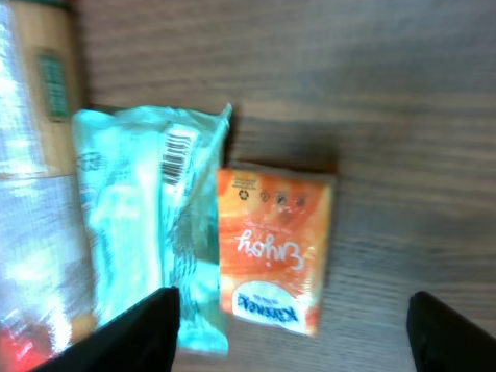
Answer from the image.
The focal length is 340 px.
### how do i move the hand so it points straight at the teal packet, left/right and up/down
I need it in cm. A rough figure will do. Number only. Count right and down as positive.
-7, -2

### Determine the axial distance between the fingertips and the teal packet. I need it in cm. A rough figure will do. Number only.
7

